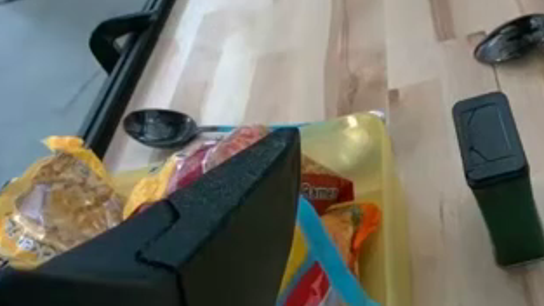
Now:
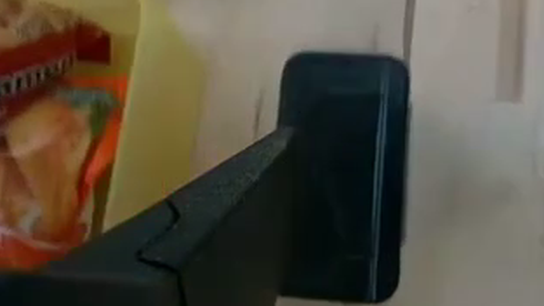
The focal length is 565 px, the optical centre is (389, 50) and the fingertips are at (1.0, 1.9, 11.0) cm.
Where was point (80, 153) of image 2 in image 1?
[349, 233]
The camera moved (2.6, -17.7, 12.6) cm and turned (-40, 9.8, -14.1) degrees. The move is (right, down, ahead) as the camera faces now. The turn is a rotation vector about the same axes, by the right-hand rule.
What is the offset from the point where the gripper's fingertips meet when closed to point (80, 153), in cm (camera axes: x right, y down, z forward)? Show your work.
In image 1: (349, 233)
Lens distortion: small
Without the rotation = (349, 233) rotated by (40, -9.8, 14.1) degrees = (249, -207)
Parallax in y = -207 - 153 = -360 px
Pixels from centre = -207 - 50 = -257 px
Depth = (focal length * move down - pixels from centre * move ahead) / parallax = (565 * (-17.7) - (-257) * 12.6) / (-360) = (-10000.5 - (-3238.2)) / (-360) = -6762.3 / (-360) = 18.8 cm
Right of the camera = (x - centre x) * depth / focal length = (80 - 389) * 18.8 / 565 = -10.3 cm
Down from the camera = (y - centre y) * depth / focal length = (153 - 50) * 18.8 / 565 = 3.4 cm
Offset = (right, down, depth) - fingertips = (-10.3, 3.4, 18.8) - (1.0, 1.9, 11.0) = (-11.3, 1.5, 7.8) cm
Between the fingers? no
